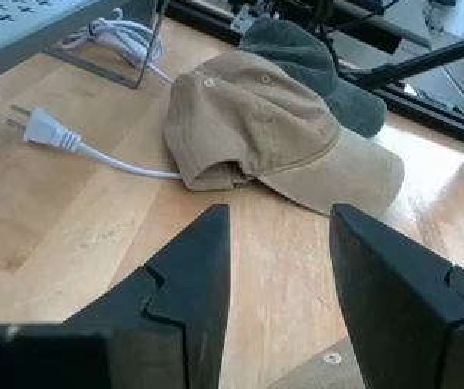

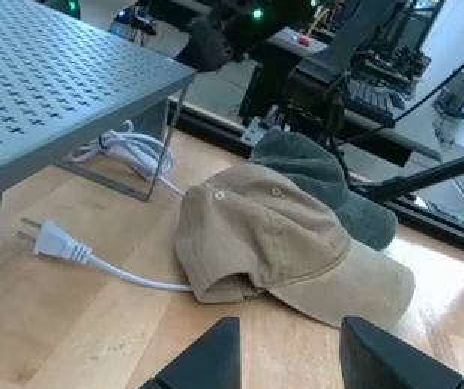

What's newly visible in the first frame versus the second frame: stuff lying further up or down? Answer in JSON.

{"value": "down"}

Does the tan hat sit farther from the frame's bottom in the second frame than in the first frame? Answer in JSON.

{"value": "no"}

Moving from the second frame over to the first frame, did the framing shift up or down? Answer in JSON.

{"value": "down"}

